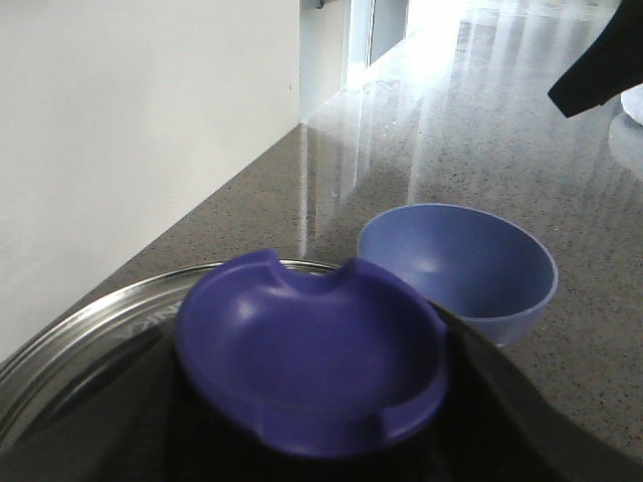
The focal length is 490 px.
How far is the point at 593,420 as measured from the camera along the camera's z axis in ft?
1.106

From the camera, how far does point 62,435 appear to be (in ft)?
0.229

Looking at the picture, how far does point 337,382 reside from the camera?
0.344 ft

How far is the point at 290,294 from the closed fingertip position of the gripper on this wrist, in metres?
0.018

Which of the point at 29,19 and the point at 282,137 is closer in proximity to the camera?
the point at 29,19

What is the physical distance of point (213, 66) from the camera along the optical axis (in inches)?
20.31

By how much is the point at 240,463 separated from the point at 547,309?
0.380 meters

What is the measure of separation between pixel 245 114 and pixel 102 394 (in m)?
0.549

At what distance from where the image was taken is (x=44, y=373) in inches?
6.22

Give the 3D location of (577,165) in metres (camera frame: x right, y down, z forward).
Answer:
(0.346, -0.076, 0.678)

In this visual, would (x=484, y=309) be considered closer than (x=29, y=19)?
No

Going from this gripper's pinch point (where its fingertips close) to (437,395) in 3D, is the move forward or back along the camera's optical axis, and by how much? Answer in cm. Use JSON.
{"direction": "back", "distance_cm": 1.9}

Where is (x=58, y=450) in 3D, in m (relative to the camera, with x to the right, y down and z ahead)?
(-0.035, 0.030, 0.066)

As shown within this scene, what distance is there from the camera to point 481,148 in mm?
713

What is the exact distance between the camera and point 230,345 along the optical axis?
10.8cm

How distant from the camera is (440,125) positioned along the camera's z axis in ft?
2.574

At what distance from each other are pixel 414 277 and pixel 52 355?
0.320 metres

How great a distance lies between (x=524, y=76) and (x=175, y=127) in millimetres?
800

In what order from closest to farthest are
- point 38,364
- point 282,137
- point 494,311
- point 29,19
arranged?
point 38,364 → point 29,19 → point 494,311 → point 282,137

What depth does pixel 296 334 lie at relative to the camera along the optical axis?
114 millimetres

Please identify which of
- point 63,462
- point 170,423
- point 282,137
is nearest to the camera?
point 63,462

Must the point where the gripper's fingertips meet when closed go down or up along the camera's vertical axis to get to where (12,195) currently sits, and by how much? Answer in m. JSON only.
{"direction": "up", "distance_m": 0.050}

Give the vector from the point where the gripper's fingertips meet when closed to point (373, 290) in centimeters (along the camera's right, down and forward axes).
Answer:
(1.3, -1.6, 0.7)

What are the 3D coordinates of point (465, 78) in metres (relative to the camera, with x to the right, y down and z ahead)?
(0.287, -0.285, 0.998)

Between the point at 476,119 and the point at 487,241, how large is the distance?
0.424 metres

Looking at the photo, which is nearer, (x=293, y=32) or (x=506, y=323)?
(x=506, y=323)

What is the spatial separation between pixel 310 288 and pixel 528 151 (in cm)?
66.9
